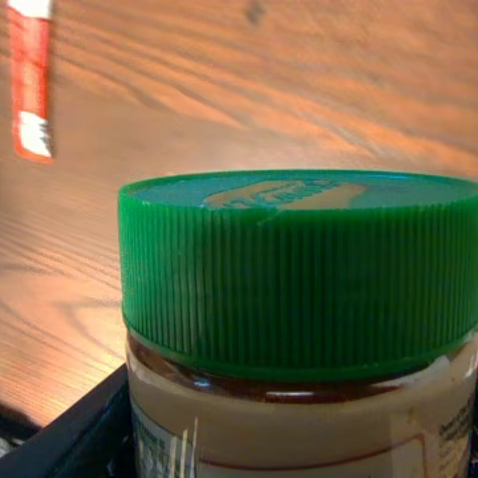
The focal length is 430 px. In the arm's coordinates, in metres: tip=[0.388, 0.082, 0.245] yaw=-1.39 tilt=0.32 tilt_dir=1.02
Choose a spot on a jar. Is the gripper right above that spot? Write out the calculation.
Jar: at (302, 272)
Where the gripper would land: (372, 213)
Offset right in the image ≈ 0.008 m (measured in the arm's xy plane; from this camera angle, the point appears left of the landing spot)
Offset up in the image ≈ 0.038 m (measured in the arm's xy plane; from this camera angle, the point appears below the landing spot)
Image right, in the arm's axes = (cos(yaw), sin(yaw)) = (cos(-1.39), sin(-1.39)) = (0.180, -0.984)
Image up, in the arm's axes = (-sin(yaw), cos(yaw)) = (0.984, 0.180)
Move = offset right × image right + offset up × image up = 0.008 × (0.180, -0.984) + 0.038 × (0.984, 0.180) = (0.039, -0.001) m
New position = tip + move = (0.388, 0.082) + (0.039, -0.001) = (0.427, 0.081) m
Distance to move = √(0.039² + (-0.001)²) = 0.039 m
Lined up (within 0.02 m)? 0.039 ≥ 0.02, so no
